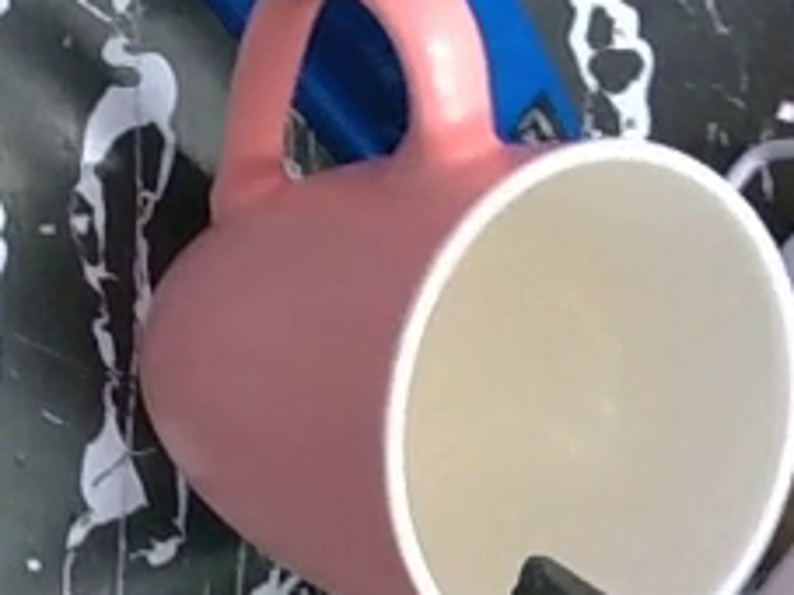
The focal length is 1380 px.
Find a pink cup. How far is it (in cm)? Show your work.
Position in the image: (529, 390)
Edge pixels: (225, 161), (753, 565)
Apparent span = sqrt((753 - 225)^2 + (565 - 161)^2) = 665 px
Real span: about 11.2 cm
Depth = focal length * real span / apparent span = 1380 * 11.2 / 665 = 23.2 cm
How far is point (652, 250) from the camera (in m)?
0.214
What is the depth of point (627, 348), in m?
0.228
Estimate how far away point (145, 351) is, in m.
0.262
